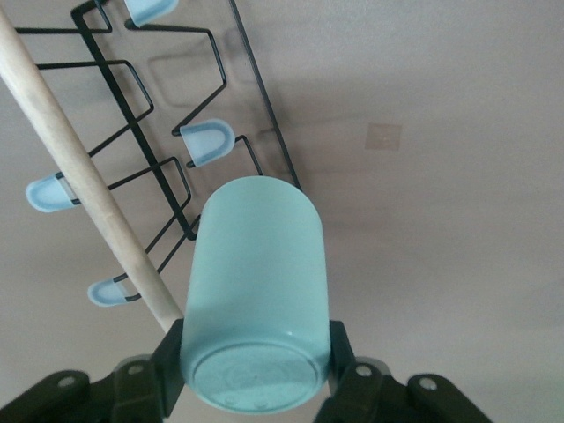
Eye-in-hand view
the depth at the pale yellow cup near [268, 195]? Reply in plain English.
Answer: I can't find the pale yellow cup in this picture.
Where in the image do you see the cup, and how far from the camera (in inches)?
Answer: [257, 282], 5.2 inches
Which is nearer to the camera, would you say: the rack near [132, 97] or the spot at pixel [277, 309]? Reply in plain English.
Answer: Looking at the rack near [132, 97] and the spot at pixel [277, 309], the camera sits closer to the spot at pixel [277, 309].
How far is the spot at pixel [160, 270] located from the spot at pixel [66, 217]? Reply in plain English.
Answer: The spot at pixel [66, 217] lies at a distance from the spot at pixel [160, 270] of about 4.8 inches.
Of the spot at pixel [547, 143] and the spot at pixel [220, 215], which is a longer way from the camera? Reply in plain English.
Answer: For the spot at pixel [547, 143] versus the spot at pixel [220, 215], the deeper object is the spot at pixel [547, 143].
